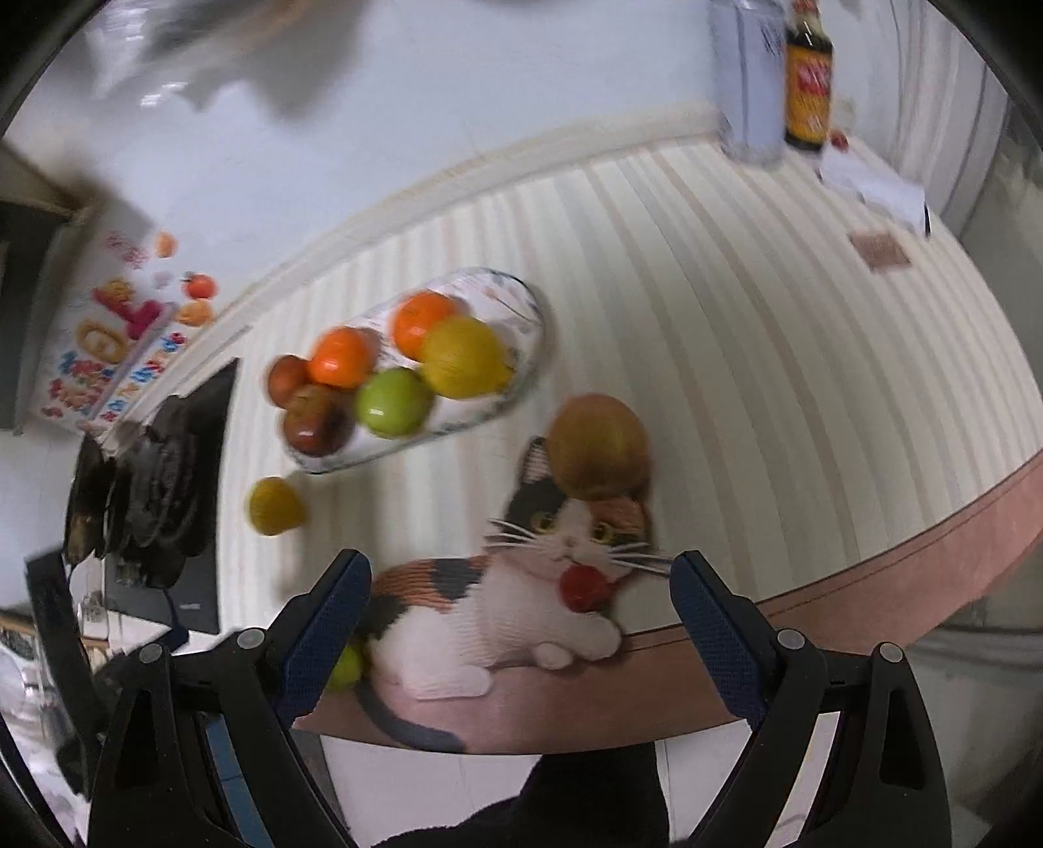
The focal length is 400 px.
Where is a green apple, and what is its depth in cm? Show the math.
Position in the image: (393, 402)
Endpoints: (369, 378), (419, 431)
Size in the image = √((419 - 369)² + (431 - 378)²) = 73 px
True size ≈ 5.9 cm
Distance from the camera = focal length · true size / size in the image = 400 · 5.9 / 73 = 32.3 cm
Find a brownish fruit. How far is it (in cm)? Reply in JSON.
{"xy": [598, 447], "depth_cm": 22.9}
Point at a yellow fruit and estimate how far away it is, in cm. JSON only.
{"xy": [276, 506], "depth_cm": 32.5}
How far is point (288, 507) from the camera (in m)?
0.335
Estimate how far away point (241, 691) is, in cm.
4.9
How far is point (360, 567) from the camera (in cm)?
10.1
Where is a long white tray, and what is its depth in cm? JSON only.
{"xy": [528, 307], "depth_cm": 31.4}
